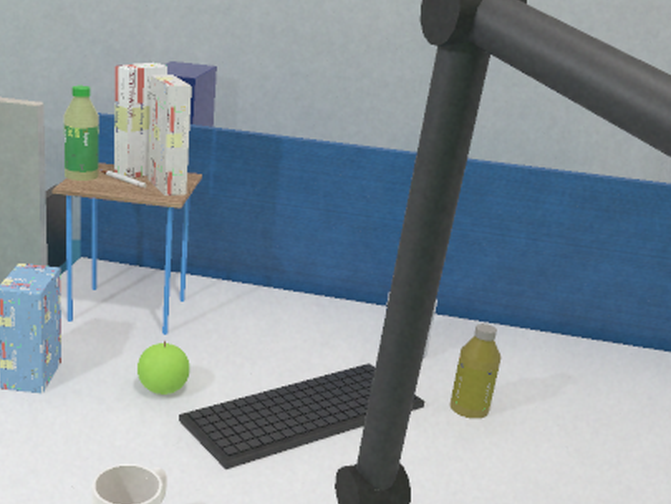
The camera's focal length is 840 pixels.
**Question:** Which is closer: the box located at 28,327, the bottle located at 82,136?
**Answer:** the box

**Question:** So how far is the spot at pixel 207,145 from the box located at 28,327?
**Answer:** 57.9cm

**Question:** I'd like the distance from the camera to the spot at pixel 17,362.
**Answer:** 117.8cm

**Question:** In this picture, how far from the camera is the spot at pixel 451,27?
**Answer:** 62.7cm

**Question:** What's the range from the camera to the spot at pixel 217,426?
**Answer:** 115.3cm

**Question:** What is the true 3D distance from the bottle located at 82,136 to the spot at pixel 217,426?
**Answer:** 54.4cm

